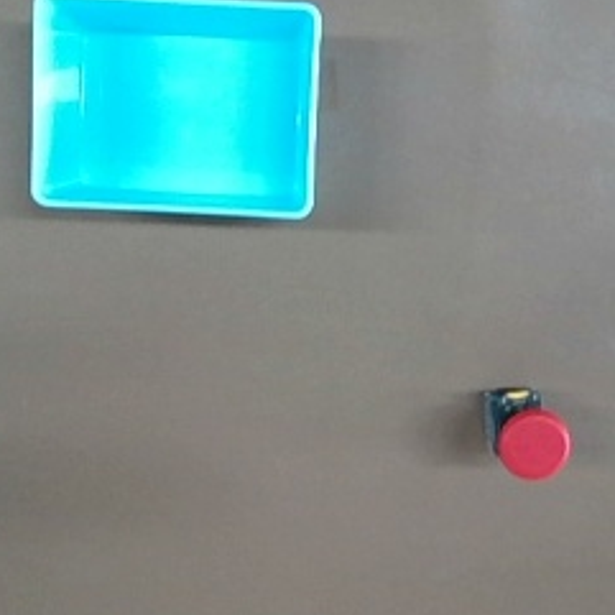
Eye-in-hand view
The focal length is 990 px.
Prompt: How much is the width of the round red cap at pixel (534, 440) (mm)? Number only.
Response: 39

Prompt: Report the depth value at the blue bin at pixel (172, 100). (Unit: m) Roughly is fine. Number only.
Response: 0.57

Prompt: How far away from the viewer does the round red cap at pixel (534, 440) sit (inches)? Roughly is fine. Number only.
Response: 21

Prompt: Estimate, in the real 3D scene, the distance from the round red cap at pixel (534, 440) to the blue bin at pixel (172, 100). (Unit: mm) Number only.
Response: 280

